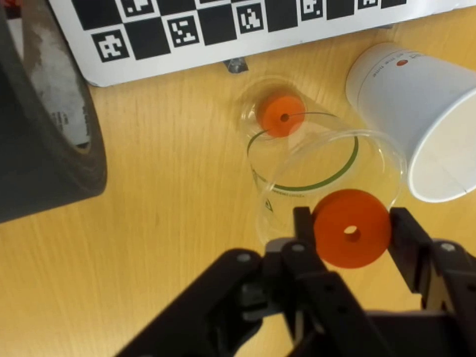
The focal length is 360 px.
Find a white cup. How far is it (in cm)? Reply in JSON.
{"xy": [446, 107], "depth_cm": 19.9}
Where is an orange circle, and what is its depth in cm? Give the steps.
Pixel: (349, 209)
Opposite edges: (347, 189), (357, 267)
Apparent size = √((357 - 347)² + (267 - 189)²) = 79 px
Actual size ≈ 3.6 cm
Distance = focal length · actual size / apparent size = 360 · 3.6 / 79 = 16.4 cm
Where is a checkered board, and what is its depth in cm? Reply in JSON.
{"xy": [137, 38], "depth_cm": 19.9}
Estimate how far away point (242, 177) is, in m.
0.31
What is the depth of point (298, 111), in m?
0.25
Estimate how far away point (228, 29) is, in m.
0.21
